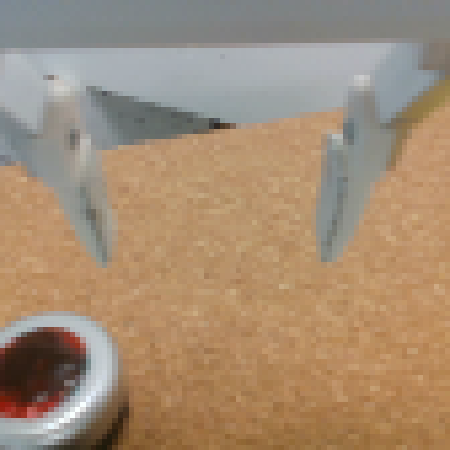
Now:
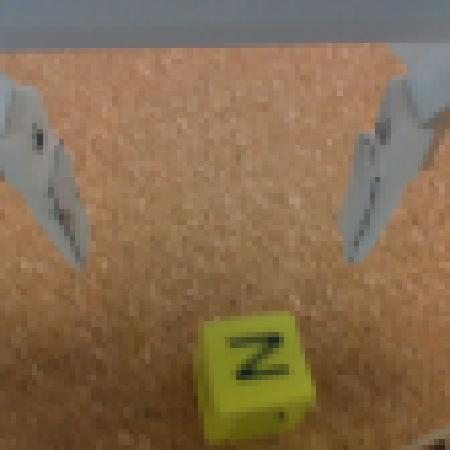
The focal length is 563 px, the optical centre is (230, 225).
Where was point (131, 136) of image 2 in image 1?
[395, 307]
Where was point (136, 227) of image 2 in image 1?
[428, 409]
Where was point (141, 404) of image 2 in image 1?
out of view
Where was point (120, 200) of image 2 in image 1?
[404, 378]
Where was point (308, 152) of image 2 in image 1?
out of view
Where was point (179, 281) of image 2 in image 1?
out of view
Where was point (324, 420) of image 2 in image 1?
out of view
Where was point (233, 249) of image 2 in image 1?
out of view
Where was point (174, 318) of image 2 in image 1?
out of view
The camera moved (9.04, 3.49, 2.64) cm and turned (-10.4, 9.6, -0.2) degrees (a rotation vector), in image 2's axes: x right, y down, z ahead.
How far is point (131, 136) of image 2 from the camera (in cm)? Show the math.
Match in image 1: (395, 307)
Lens distortion: small
With the camera's turn undone = (395, 307) rotated by (10.4, -9.6, 0.2) degrees = (295, 203)
Shift in x = 295 − 131 = 164 px
Pixels from centre = 295 − 230 = 65 px
Depth = (focal length × move right − pixels from centre × move ahead) / shift = (563 × 9.04 − 65 × 2.64) / 164 = (5089.52 − 171.6) / 164 = 4917.92 / 164 = 30.0 cm
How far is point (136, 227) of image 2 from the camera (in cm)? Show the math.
Match in image 1: (428, 409)
Lens distortion: small
With the camera's turn undone = (428, 409) rotated by (10.4, -9.6, 0.2) degrees = (321, 296)
Shift in x = 321 − 136 = 185 px
Pixels from centre = 321 − 230 = 91 px
Depth = (focal length × move right − pixels from centre × move ahead) / shift = (563 × 9.04 − 91 × 2.64) / 185 = (5089.52 − 240.24) / 185 = 4849.28 / 185 = 26.2 cm
